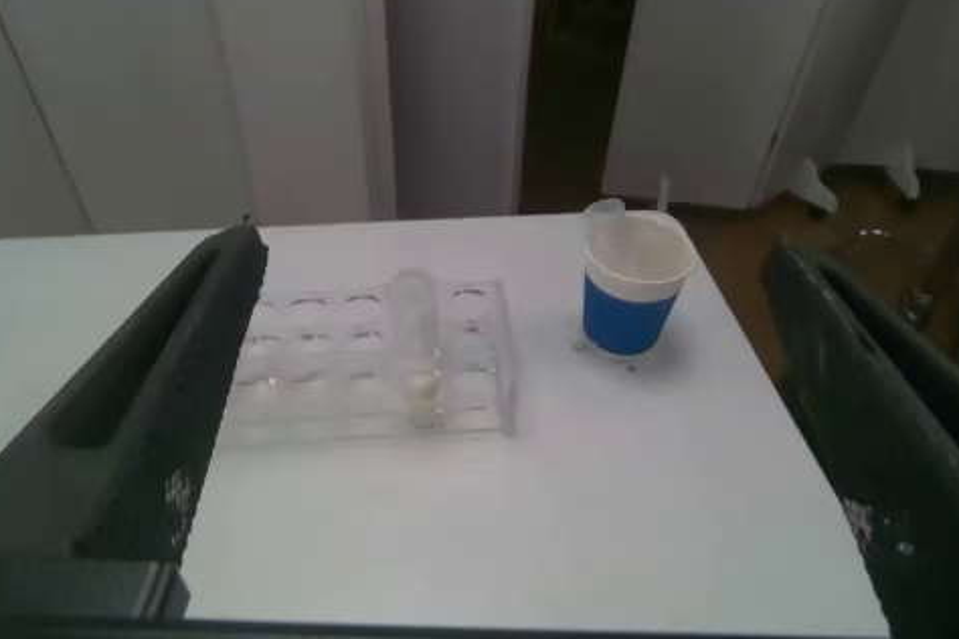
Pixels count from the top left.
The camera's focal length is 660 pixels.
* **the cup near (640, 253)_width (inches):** 2.5
